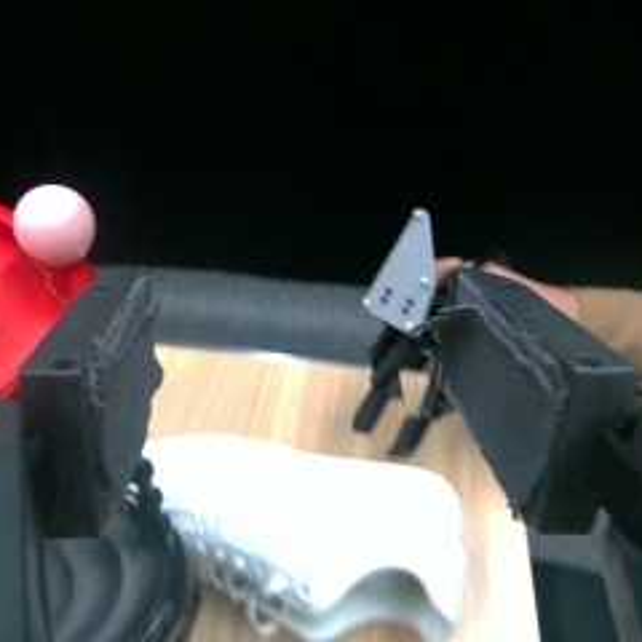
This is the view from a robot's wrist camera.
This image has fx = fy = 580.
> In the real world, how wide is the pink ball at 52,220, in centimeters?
3.0
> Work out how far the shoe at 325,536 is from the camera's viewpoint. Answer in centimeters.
38.3
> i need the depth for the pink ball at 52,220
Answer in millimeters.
220
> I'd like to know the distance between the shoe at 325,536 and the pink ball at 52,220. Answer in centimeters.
27.2
